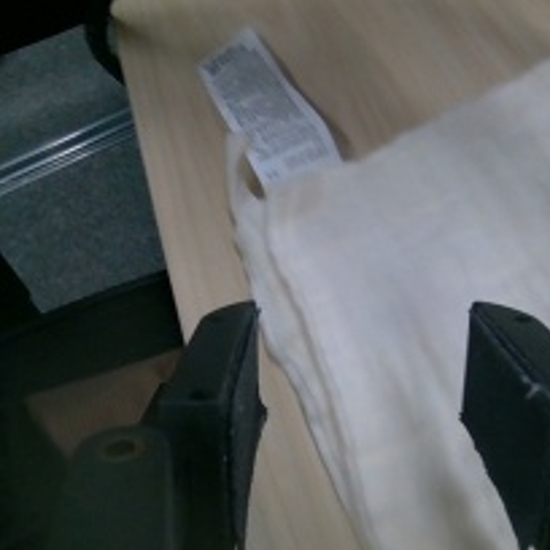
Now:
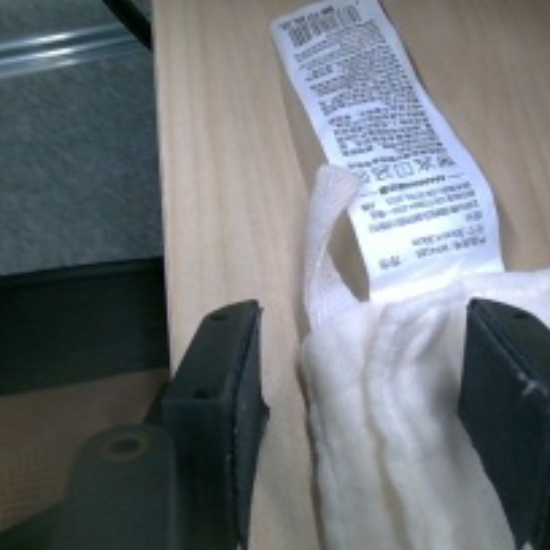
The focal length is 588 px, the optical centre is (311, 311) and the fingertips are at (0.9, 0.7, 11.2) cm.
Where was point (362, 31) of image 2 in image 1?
[249, 56]
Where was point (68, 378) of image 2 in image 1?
[122, 367]
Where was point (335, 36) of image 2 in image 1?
[234, 64]
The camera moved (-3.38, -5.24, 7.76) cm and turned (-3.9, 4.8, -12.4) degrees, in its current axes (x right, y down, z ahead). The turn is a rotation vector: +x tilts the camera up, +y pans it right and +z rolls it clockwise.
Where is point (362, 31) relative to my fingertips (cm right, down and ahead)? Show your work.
Match in image 1: (249, 56)
Lens distortion: small
With the camera's turn undone = (249, 56) rotated by (3.9, -4.8, 12.4) degrees = (259, -9)
Disparity in x = 259 − 362 = -103 px
Pixels from centre = 259 − 311 = -52 px
Depth = (focal length × move right − pixels from centre × move ahead) / disparity = (588 × (-3.38) − (-52) × 7.76) / (-103) = (-1987.44 − (-403.52)) / (-103) = -1583.92 / (-103) = 15.4 cm
Right of the camera = (x − centre x) × depth / focal length = (362 − 311) × 15.4 / 588 = 1.3 cm
Down from the camera = (y − centre y) × depth / focal length = (31 − 311) × 15.4 / 588 = -7.3 cm
Offset = (right, down, depth) − fingertips = (1.3, -7.3, 15.4) − (0.9, 0.7, 11.2) = (0.4, -8.0, 4.2) cm
If I closed now, would that point be between the fingertips? no
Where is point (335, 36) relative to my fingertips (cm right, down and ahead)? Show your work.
Match in image 1: (234, 64)
Lens distortion: small
With the camera's turn undone = (234, 64) rotated by (3.9, -4.8, 12.4) degrees = (242, -4)
Disparity in x = 242 − 335 = -93 px
Pixels from centre = 242 − 311 = -69 px
Depth = (focal length × move right − pixels from centre × move ahead) / disparity = (588 × (-3.38) − (-69) × 7.76) / (-93) = (-1987.44 − (-535.44)) / (-93) = -1452 / (-93) = 15.6 cm
Right of the camera = (x − centre x) × depth / focal length = (335 − 311) × 15.6 / 588 = 0.6 cm
Down from the camera = (y − centre y) × depth / focal length = (36 − 311) × 15.6 / 588 = -7.3 cm
Offset = (right, down, depth) − fingertips = (0.6, -7.3, 15.6) − (0.9, 0.7, 11.2) = (-0.3, -8.0, 4.4) cm
If I closed now, would that point be between the fingertips? no
